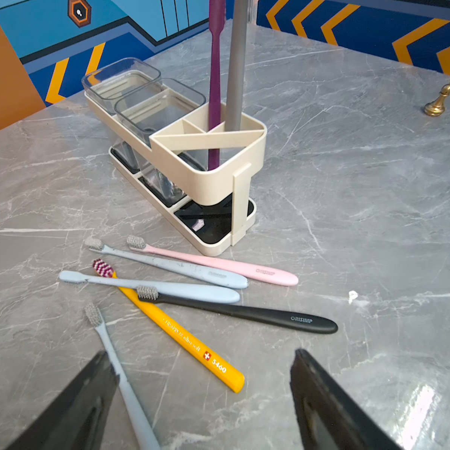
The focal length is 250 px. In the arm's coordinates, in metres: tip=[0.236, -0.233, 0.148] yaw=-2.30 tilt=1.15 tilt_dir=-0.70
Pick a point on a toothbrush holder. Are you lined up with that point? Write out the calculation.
Toothbrush holder: at (239, 173)
Spot straight below the gripper: (213, 403)
Error right in the picture ≈ 0.028 m
Error up in the picture ≈ 0.137 m
Picture right, in the arm's axes = (cos(yaw), sin(yaw)) = (cos(-2.30), sin(-2.30)) = (-0.666, -0.746)
Picture up, in the arm's axes = (-sin(yaw), cos(yaw)) = (0.746, -0.666)
Move = error right * picture right + error up * picture up = 0.028 * (-0.666, -0.746) + 0.137 * (0.746, -0.666) = (0.084, -0.112) m
Goal = tip + move = (0.236, -0.233) + (0.084, -0.112) = (0.320, -0.345) m
Length of the move = sqrt(0.084^2 + (-0.112)^2) = 0.140 m
Lined up (within 0.02 m)? 0.140 >= 0.02, so no
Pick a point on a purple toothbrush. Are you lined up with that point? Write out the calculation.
Purple toothbrush: at (215, 78)
Spot straight below the gripper: (213, 403)
Error right in the picture ≈ 0.011 m
Error up in the picture ≈ 0.212 m
Picture right, in the arm's axes = (cos(yaw), sin(yaw)) = (cos(-2.30), sin(-2.30)) = (-0.666, -0.746)
Picture up, in the arm's axes = (-sin(yaw), cos(yaw)) = (0.746, -0.666)
Move = error right * picture right + error up * picture up = 0.011 * (-0.666, -0.746) + 0.212 * (0.746, -0.666) = (0.151, -0.149) m
Goal = tip + move = (0.236, -0.233) + (0.151, -0.149) = (0.387, -0.382) m
Length of the move = sqrt(0.151^2 + (-0.149)^2) = 0.212 m
Lined up (within 0.02 m)? 0.212 >= 0.02, so no
